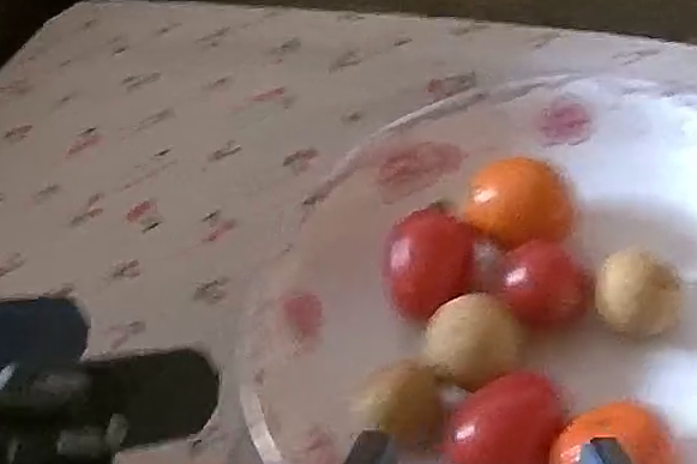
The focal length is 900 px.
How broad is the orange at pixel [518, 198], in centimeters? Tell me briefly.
Width-wise, the orange at pixel [518, 198] comes in at 3.5 centimeters.

